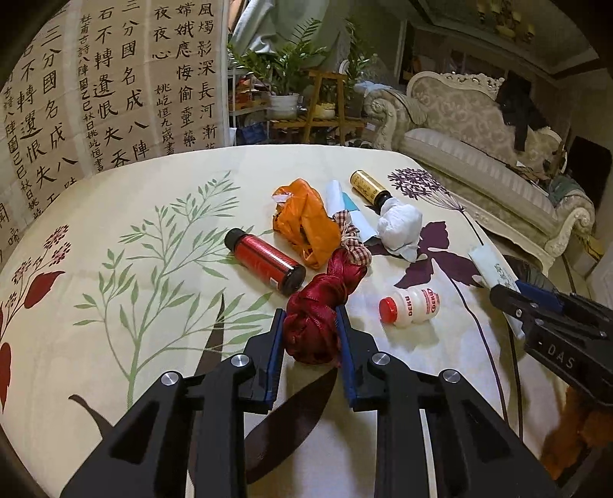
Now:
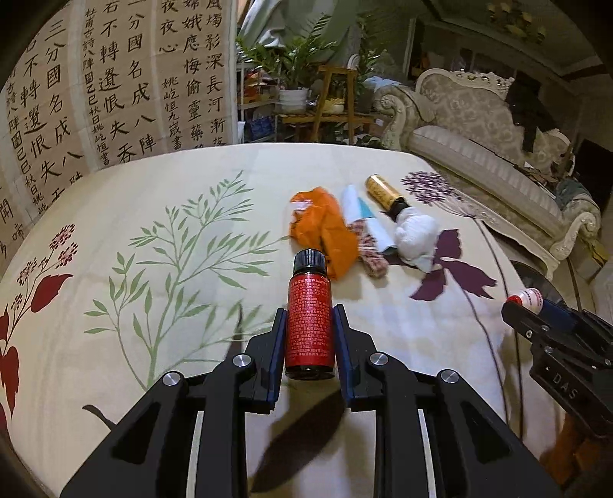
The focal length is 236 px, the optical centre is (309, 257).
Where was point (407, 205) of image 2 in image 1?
[391, 197]
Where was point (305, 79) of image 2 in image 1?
[296, 84]
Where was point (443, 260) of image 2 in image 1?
[429, 250]
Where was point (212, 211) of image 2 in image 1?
[200, 208]
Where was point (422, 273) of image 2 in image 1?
[407, 262]
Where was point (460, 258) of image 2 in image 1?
[447, 248]
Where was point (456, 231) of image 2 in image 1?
[443, 223]
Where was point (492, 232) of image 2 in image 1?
[485, 231]
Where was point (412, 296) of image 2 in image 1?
[397, 284]
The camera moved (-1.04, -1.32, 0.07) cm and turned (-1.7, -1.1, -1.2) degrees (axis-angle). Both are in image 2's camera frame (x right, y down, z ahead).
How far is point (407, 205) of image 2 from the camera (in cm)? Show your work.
Match in image 1: (391, 197)
Lens distortion: too large to triangulate
Depth ~ 23.5 cm
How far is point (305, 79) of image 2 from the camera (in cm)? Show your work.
Match in image 1: (296, 84)
Lens distortion: too large to triangulate
Depth ~ 102.8 cm
